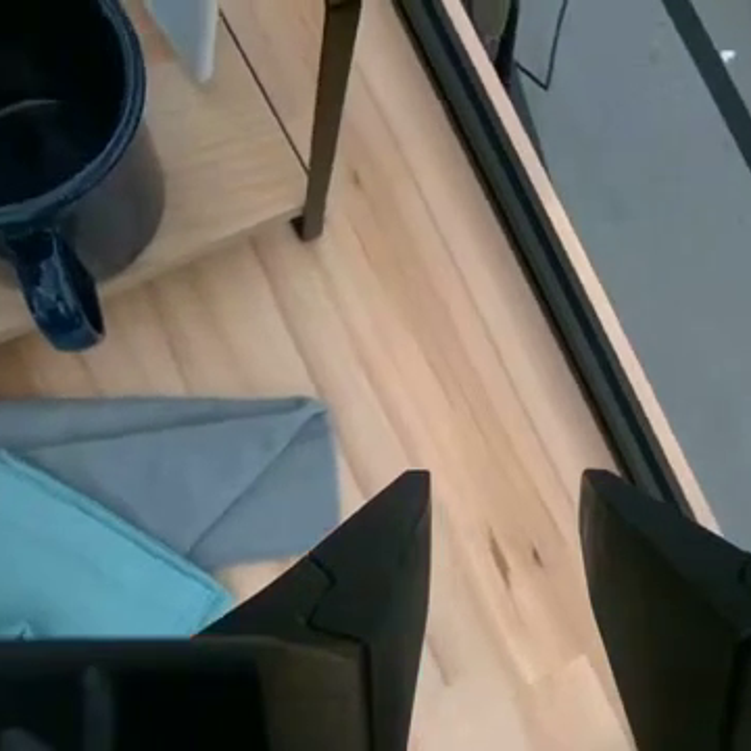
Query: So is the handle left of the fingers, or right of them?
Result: Looks like left.
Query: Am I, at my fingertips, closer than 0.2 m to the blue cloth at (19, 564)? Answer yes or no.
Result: no
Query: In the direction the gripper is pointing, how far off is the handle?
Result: I'd say 0.121 m.
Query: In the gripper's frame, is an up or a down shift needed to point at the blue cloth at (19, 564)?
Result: It's down.
